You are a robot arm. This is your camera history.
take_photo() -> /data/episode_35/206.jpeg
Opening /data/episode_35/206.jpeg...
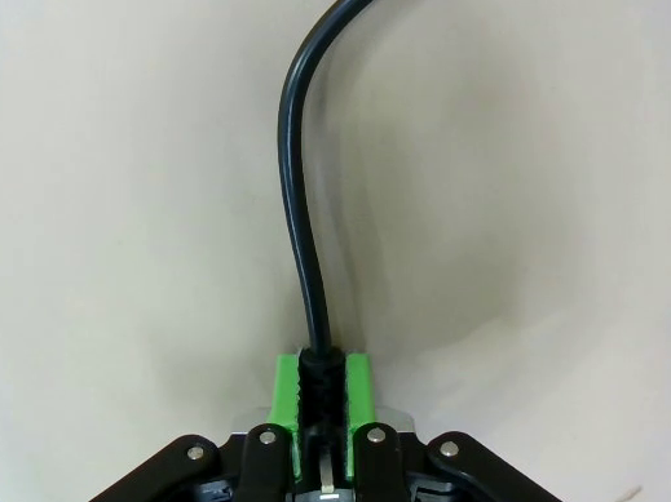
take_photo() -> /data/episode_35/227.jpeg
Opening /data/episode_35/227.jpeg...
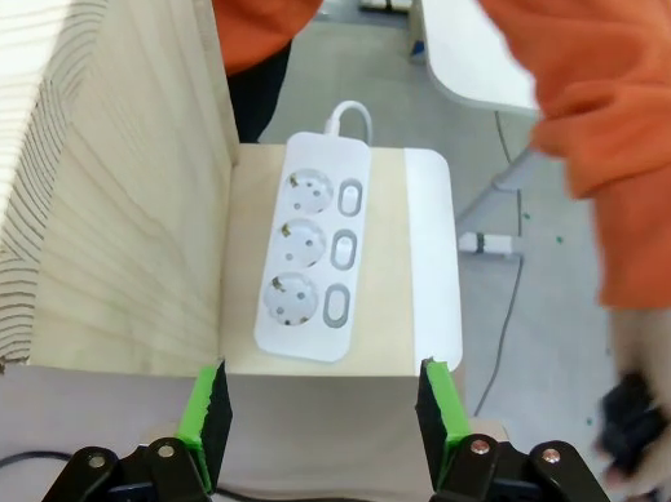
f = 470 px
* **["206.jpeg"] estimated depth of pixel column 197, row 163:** 13.5 cm.
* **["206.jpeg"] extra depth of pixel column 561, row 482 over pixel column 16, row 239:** 3.4 cm.
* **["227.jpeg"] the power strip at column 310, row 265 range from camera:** 34.0 cm.
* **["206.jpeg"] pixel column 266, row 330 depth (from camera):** 15.4 cm.
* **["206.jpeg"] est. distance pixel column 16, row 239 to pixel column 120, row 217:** 4.8 cm.
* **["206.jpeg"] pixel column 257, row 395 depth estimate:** 16.3 cm.
